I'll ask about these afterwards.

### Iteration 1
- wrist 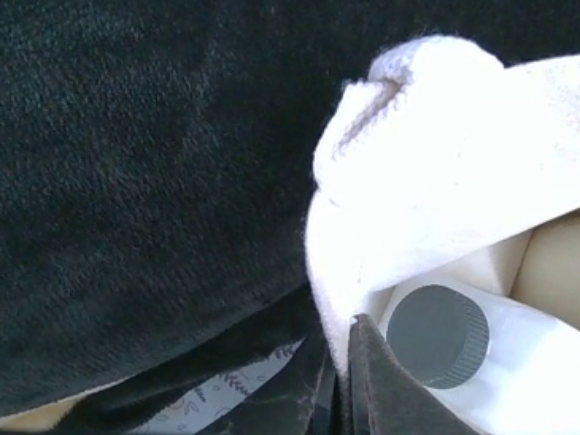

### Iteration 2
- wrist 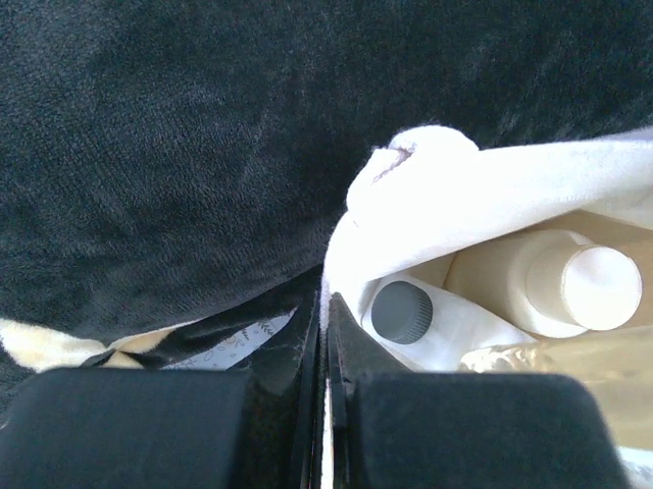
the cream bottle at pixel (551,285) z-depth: 21.4 cm.
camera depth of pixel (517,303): 24.0 cm.
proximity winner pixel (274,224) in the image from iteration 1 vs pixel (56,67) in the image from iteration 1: Pixel (56,67) in the image from iteration 1.
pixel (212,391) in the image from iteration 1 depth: 35.0 cm.
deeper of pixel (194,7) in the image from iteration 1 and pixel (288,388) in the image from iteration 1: Pixel (194,7) in the image from iteration 1.
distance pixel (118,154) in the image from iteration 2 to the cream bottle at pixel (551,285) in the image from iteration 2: 21.5 cm.
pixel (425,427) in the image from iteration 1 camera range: 7.8 cm.
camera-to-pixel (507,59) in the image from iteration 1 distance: 17.0 cm.
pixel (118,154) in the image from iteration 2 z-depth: 13.8 cm.
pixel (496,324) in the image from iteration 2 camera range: 23.9 cm.
